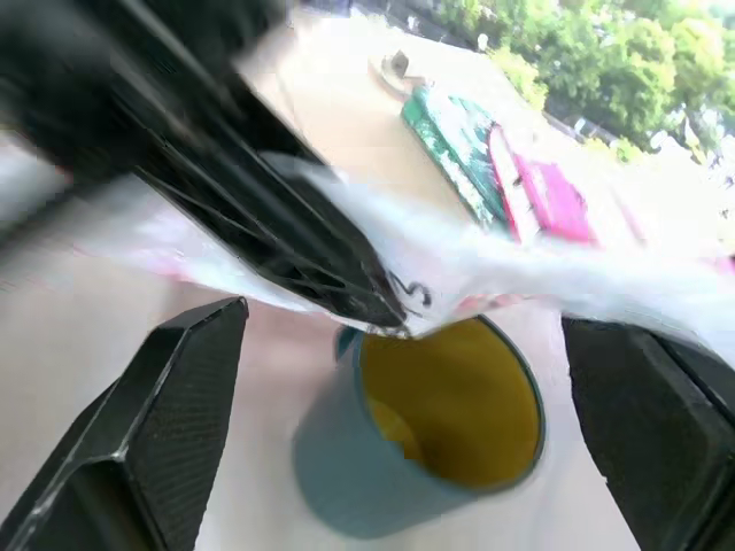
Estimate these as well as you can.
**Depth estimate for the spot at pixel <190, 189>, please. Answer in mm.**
The depth is 97 millimeters.

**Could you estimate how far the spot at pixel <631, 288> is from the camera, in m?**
0.071 meters, roughly.

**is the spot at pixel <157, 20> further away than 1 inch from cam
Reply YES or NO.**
YES.

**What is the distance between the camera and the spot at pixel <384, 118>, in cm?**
45.7 centimeters.

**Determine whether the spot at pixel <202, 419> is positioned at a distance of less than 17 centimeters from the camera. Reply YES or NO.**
YES.

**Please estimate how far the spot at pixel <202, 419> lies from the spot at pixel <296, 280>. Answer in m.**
I'd say 0.046 meters.

